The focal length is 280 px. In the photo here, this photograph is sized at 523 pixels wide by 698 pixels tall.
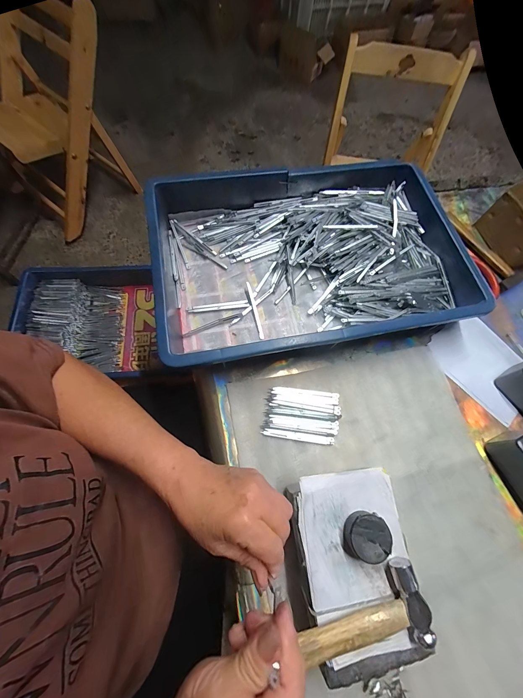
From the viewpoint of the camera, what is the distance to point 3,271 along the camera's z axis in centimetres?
88.4

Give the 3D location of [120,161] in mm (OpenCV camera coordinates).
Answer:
(-539, -713, 1051)

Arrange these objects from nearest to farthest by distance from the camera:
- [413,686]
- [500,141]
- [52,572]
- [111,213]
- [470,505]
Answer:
1. [52,572]
2. [413,686]
3. [470,505]
4. [111,213]
5. [500,141]

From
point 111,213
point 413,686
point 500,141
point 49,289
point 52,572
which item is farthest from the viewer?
point 500,141

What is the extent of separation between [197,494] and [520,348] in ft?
1.60

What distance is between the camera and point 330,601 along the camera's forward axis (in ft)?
0.82

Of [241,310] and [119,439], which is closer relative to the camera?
[119,439]

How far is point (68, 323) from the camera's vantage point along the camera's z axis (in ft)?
2.03

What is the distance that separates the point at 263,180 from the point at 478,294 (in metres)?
0.34

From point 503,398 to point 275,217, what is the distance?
42.8 centimetres

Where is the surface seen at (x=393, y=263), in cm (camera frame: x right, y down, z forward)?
(19.6, -12.7, 41.1)

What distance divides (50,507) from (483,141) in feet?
6.14

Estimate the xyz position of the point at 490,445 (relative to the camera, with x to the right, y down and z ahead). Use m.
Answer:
(0.298, 0.126, 0.359)

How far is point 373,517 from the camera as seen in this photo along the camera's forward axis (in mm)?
257

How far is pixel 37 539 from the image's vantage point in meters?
0.18

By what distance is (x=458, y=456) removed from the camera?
0.36 m

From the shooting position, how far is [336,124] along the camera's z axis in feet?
2.48

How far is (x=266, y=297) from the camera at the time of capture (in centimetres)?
41.6

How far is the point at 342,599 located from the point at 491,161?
1.73 m

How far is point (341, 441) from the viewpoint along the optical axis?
357 mm

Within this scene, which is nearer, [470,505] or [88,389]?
[88,389]

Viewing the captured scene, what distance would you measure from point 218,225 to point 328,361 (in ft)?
0.90

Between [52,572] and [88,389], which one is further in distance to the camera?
[88,389]
